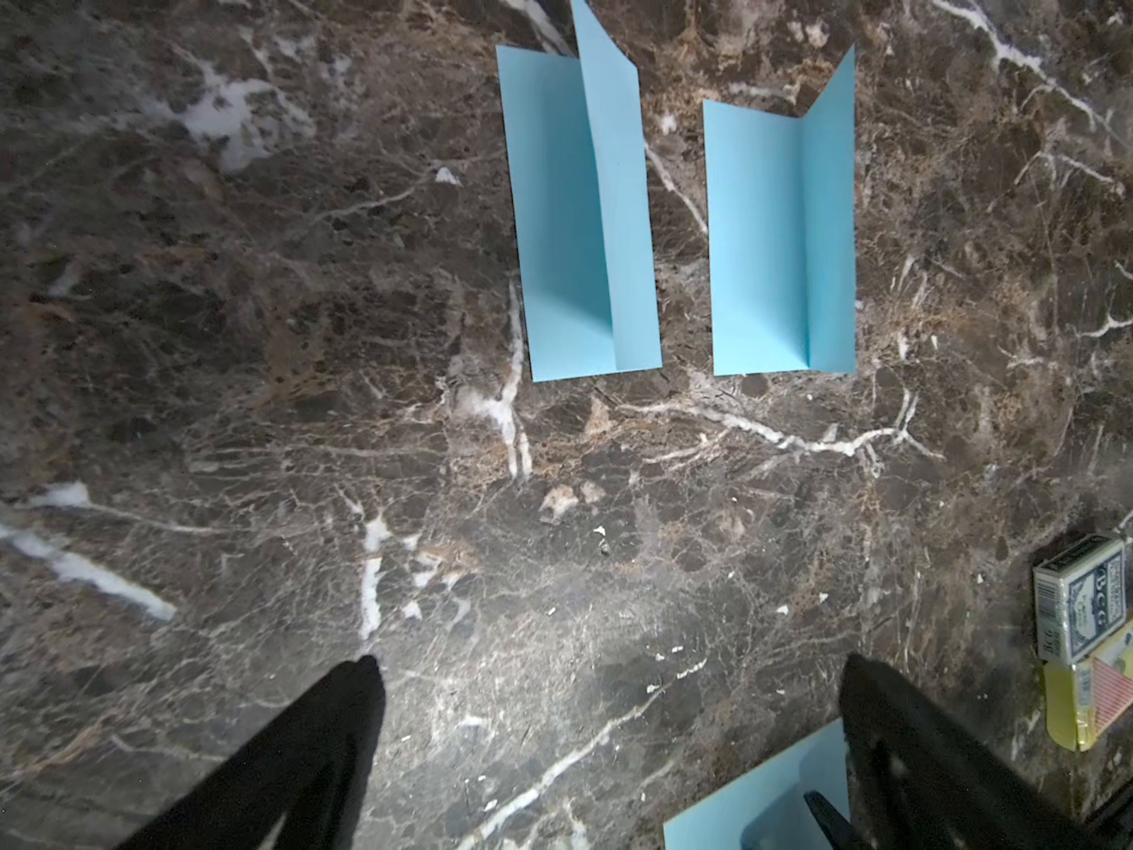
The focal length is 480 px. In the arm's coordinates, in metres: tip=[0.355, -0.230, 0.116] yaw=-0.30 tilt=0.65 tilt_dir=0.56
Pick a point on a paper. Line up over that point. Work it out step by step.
Paper: pixel (572, 101)
Spot straight below the gripper: (501, 554)
Offset right in the picture ≈ 0.029 m
Offset up in the picture ≈ 0.168 m
Picture right, in the arm's axes = (cos(yaw), sin(yaw)) = (cos(-0.30), sin(-0.30)) = (0.955, -0.296)
Picture up, in the arm's axes = (-sin(yaw), cos(yaw)) = (0.296, 0.955)
Move = offset right · picture right + offset up · picture up = 0.029 · (0.955, -0.296) + 0.168 · (0.296, 0.955) = (0.077, 0.152) m
New position = tip + move = (0.355, -0.230) + (0.077, 0.152) = (0.432, -0.078) m
Distance to move = √(0.077² + 0.152²) = 0.170 m
Lined up already (within 0.02 m)? 0.170 ≥ 0.02, so no
